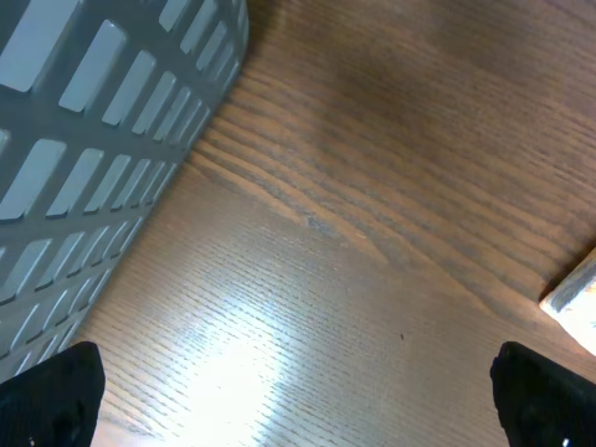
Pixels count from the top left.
How far away does the point at (137,316) sit from the point where this was shot?
Answer:
The distance from the camera to the point at (137,316) is 0.283 m.
Which object lies further away from the lens, the point at (370,60) or the point at (57,104)?
Answer:
Of the point at (370,60) and the point at (57,104), the more remote from the camera is the point at (370,60).
What's the distance from my viewpoint to the point at (517,204)?
Answer:
The point at (517,204) sits 0.261 m from the camera.
How far is the point at (122,395) from where the picture was taken?
Answer:
From the lens, the point at (122,395) is about 0.285 m away.
